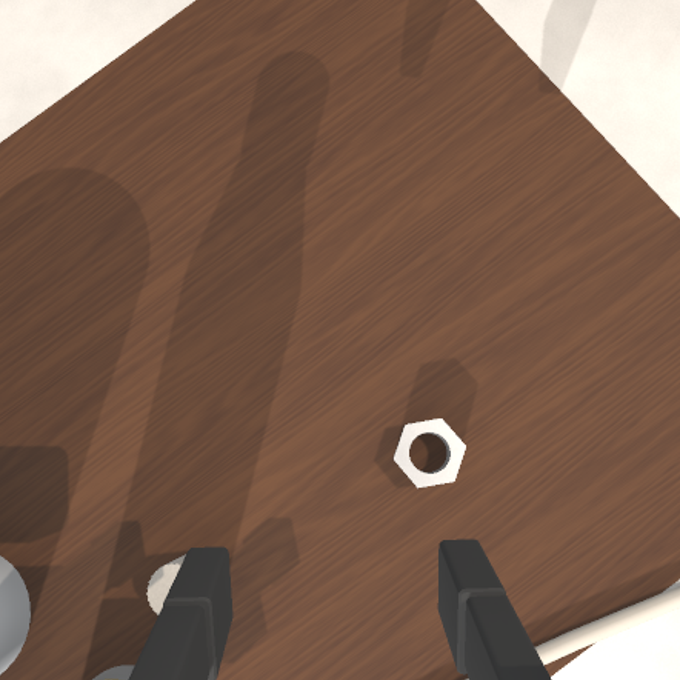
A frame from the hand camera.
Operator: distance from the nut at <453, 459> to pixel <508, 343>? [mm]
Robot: ~57 mm
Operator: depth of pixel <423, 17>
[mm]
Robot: ~274 mm
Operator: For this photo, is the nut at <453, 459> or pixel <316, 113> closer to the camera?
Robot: the nut at <453, 459>
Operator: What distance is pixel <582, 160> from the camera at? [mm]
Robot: ~254 mm
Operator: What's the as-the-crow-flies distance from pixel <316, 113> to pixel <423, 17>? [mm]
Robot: ~70 mm
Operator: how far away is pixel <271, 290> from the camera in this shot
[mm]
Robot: ~254 mm
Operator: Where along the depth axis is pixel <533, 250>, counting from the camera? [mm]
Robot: ~247 mm
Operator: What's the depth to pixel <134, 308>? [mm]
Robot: ~258 mm
